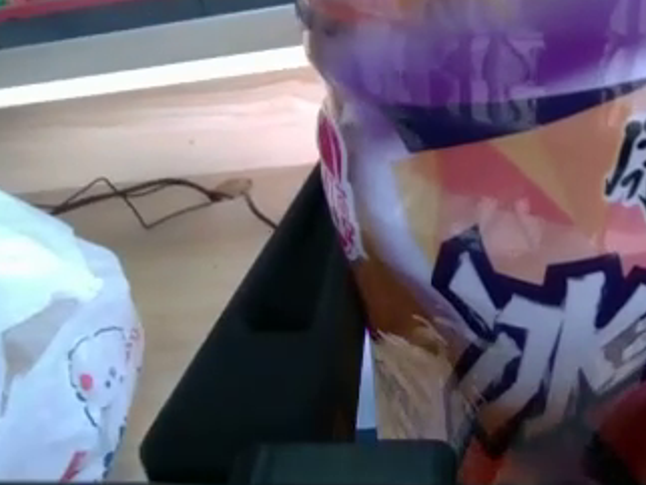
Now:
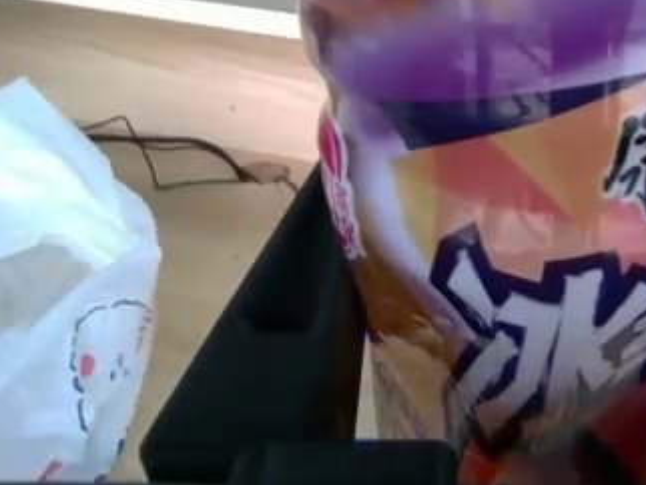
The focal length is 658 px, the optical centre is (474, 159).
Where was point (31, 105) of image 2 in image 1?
[0, 202]
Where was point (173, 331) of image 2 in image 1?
[168, 339]
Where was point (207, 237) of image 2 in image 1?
[190, 257]
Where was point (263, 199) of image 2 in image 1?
[233, 212]
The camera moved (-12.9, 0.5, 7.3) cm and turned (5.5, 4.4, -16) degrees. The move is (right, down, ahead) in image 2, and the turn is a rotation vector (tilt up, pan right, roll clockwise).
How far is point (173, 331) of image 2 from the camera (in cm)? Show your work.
In image 1: (168, 339)
Lens distortion: small
Corrected for the turn = (168, 339) rotated by (-5.5, -4.4, 16) degrees = (45, 311)
Shift in x = 45 - 173 = -128 px
Pixels from centre = 45 - 474 = -429 px
Depth = (focal length * move right - pixels from centre * move ahead) / shift = (658 * (-12.9) - (-429) * 7.3) / (-128) = (-8488.2 - (-3131.7)) / (-128) = -5356.5 / (-128) = 41.8 cm
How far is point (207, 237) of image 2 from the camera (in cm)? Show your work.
In image 1: (190, 257)
Lens distortion: small
Corrected for the turn = (190, 257) rotated by (-5.5, -4.4, 16) degrees = (98, 233)
Shift in x = 98 - 207 = -109 px
Pixels from centre = 98 - 474 = -376 px
Depth = (focal length * move right - pixels from centre * move ahead) / shift = (658 * (-12.9) - (-376) * 7.3) / (-109) = (-8488.2 - (-2744.8)) / (-109) = -5743.4 / (-109) = 52.7 cm
